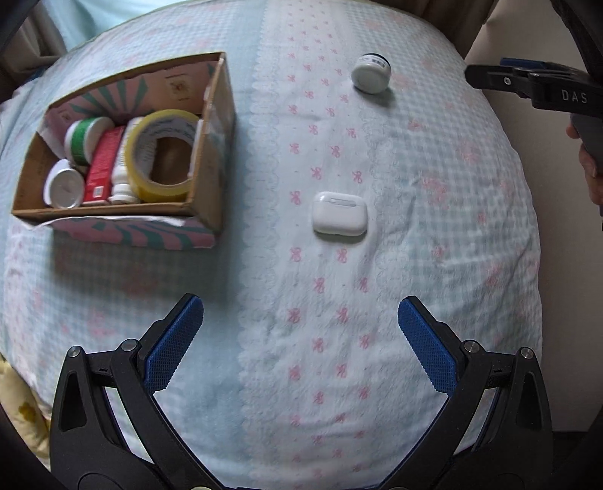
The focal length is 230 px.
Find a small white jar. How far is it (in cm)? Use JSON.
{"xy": [371, 74], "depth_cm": 25.5}
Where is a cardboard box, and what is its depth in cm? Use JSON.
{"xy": [193, 84], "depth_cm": 20.4}
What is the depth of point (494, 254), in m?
0.244
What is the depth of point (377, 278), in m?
0.233
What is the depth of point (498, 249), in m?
0.247
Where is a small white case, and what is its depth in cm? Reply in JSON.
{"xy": [338, 213], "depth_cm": 23.2}
